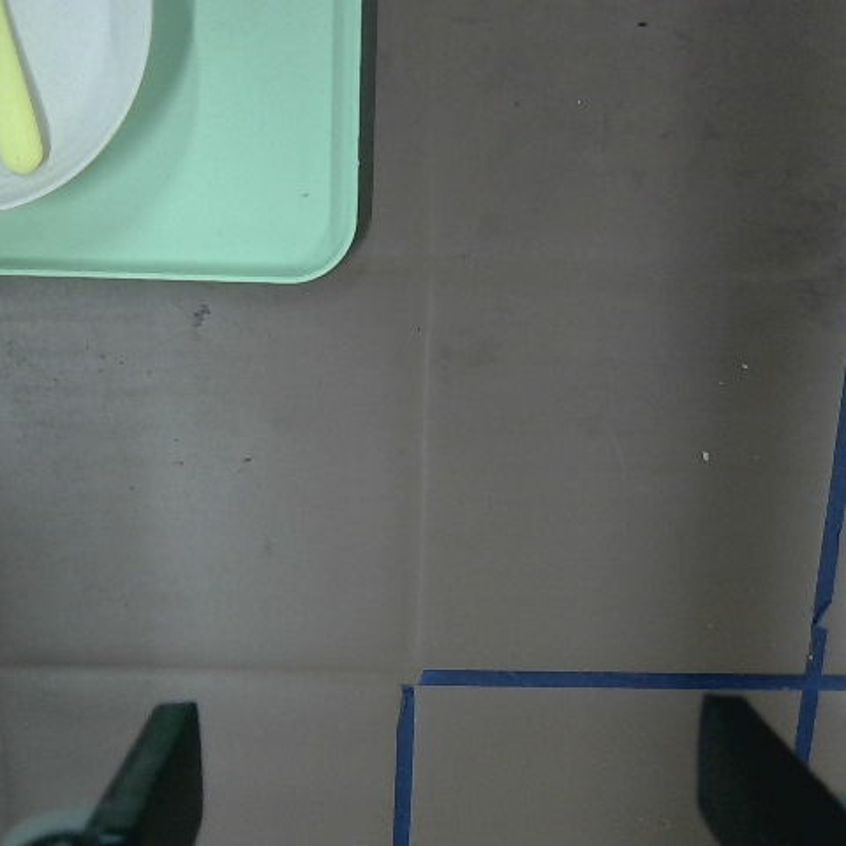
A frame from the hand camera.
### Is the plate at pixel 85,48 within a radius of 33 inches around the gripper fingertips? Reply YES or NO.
YES

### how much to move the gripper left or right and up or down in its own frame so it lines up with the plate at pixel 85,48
left by 6.4 inches and up by 8.6 inches

